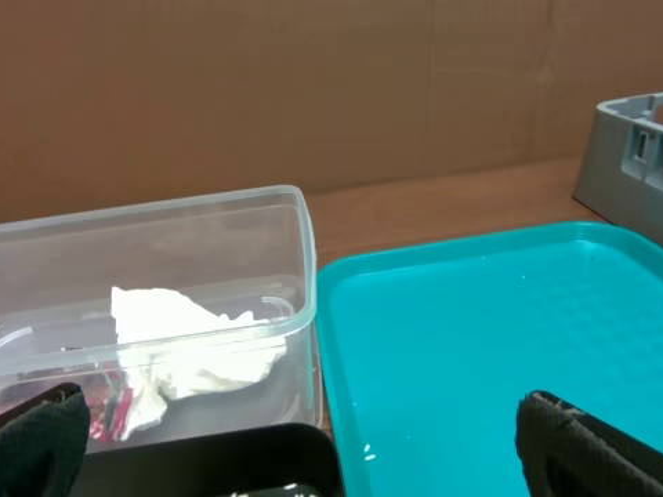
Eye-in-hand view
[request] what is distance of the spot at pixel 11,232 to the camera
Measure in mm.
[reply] 357 millimeters
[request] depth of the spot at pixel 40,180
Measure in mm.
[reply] 585 millimeters
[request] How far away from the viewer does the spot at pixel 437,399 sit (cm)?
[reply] 29.8 centimeters
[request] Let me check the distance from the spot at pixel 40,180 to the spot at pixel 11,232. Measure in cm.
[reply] 27.4 centimeters
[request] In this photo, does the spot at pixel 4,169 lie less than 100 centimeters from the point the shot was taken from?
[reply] Yes
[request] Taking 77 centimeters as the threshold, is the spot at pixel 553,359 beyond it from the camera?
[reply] No
